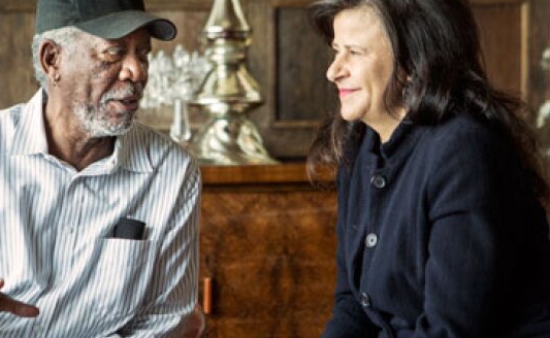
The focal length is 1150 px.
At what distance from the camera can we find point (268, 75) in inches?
183

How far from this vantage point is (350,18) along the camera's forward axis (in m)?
2.02

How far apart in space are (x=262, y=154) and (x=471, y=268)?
189cm

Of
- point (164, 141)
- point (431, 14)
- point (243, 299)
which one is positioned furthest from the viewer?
point (243, 299)

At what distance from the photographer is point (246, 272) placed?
319cm

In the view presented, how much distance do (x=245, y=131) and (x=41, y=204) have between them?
59.8 inches

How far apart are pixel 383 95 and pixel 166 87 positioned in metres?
2.07

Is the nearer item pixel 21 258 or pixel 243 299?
pixel 21 258

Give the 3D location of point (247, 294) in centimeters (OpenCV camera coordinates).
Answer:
(-8, 35, 318)

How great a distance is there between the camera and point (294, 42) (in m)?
4.66

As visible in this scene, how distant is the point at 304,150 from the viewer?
4698 millimetres

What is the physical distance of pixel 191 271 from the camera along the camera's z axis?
7.38ft

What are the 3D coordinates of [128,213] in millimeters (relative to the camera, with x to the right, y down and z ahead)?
(-284, 87, 2218)

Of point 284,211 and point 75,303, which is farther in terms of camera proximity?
point 284,211

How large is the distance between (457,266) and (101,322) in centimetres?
71

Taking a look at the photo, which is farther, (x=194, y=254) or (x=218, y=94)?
(x=218, y=94)

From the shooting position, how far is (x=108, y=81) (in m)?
2.21

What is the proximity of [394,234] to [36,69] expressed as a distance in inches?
33.5

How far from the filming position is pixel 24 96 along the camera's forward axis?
4.54 meters

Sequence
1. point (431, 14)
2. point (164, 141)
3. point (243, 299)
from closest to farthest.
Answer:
point (431, 14) < point (164, 141) < point (243, 299)

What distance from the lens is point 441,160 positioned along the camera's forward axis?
1.82 m

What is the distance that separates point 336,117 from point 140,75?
0.39 m

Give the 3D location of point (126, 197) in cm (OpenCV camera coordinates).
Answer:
(-29, 6, 222)
